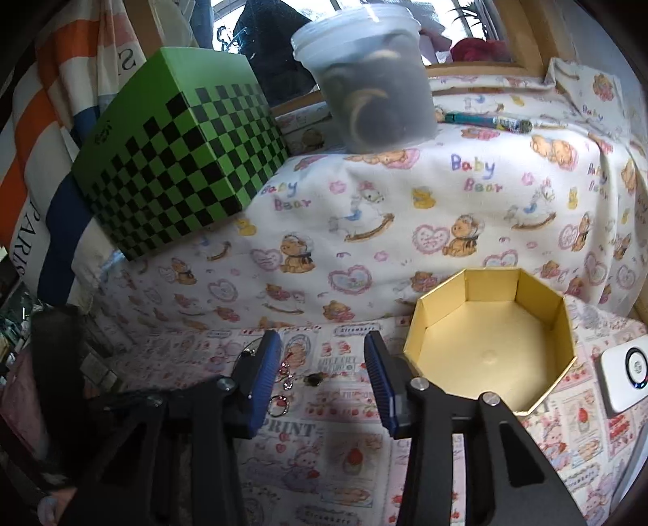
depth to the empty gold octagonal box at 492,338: 15.7 centimeters
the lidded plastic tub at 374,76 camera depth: 11.6 centimeters
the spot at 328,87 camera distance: 13.5 centimeters
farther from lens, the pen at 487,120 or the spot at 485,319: the spot at 485,319
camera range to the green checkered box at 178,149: 12.6 centimeters
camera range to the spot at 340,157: 15.5 centimeters
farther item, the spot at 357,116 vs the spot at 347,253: the spot at 347,253
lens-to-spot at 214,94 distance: 12.8 centimeters
